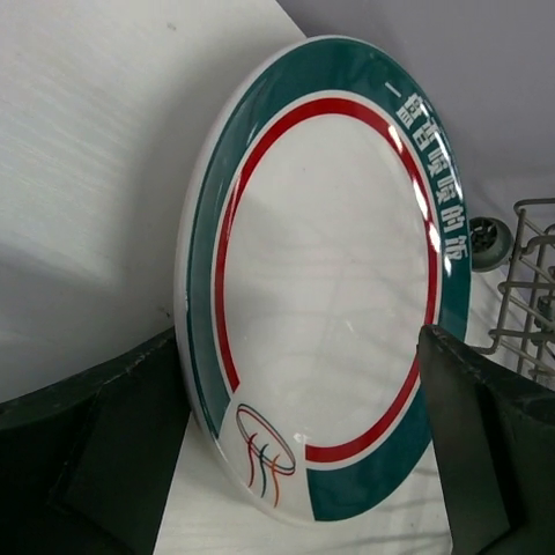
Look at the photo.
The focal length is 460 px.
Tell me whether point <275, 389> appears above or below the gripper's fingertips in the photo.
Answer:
Below.
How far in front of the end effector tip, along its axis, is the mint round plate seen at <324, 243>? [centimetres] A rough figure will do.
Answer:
Approx. 6 centimetres.
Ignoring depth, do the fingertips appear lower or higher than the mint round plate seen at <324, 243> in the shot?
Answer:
Lower.
